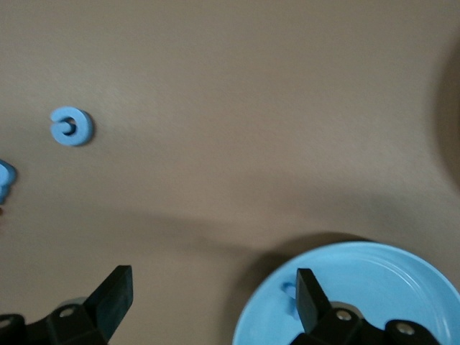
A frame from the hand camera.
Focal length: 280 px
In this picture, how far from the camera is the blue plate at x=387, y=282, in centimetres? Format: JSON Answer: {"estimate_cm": 23.5}
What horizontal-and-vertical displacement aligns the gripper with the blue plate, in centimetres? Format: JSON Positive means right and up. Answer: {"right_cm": 14.2, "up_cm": -3.5}
